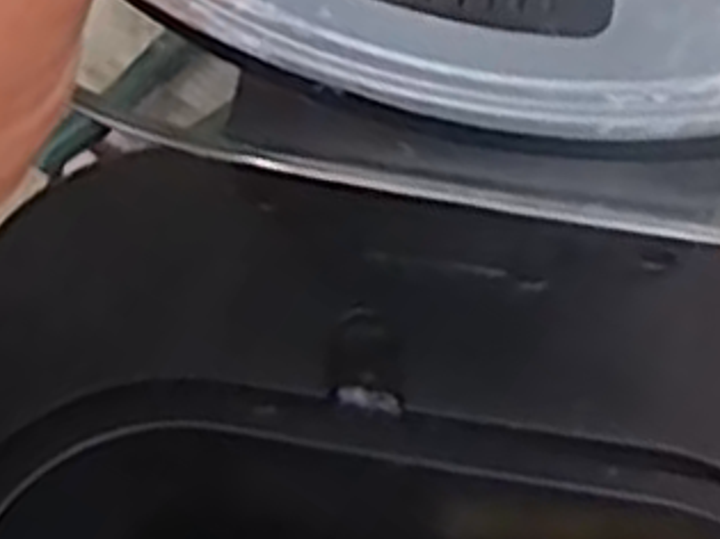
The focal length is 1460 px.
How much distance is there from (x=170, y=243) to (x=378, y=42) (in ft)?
0.440

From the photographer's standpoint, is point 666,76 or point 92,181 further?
point 92,181

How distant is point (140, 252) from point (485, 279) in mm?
99

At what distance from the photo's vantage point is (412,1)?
309 millimetres

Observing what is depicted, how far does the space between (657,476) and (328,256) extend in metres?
0.111

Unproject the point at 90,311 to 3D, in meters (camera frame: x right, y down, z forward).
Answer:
(-0.075, 0.012, 0.411)

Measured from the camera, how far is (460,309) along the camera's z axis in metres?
0.414

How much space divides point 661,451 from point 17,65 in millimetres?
220

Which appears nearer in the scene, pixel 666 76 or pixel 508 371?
pixel 666 76

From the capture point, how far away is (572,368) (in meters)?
0.406

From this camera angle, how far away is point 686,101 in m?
0.293

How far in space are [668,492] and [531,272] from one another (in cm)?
7.3

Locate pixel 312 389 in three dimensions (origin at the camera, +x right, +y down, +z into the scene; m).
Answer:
(-0.013, 0.033, 0.406)

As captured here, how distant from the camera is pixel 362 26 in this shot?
0.304 meters

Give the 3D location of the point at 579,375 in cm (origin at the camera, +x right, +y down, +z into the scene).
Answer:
(6.1, 3.0, 40.5)

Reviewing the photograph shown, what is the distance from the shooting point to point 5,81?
0.251 m

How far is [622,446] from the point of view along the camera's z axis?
39.7 centimetres

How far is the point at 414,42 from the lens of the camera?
305 millimetres

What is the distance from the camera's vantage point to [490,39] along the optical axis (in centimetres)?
30.8

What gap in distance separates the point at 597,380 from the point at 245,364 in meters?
0.098
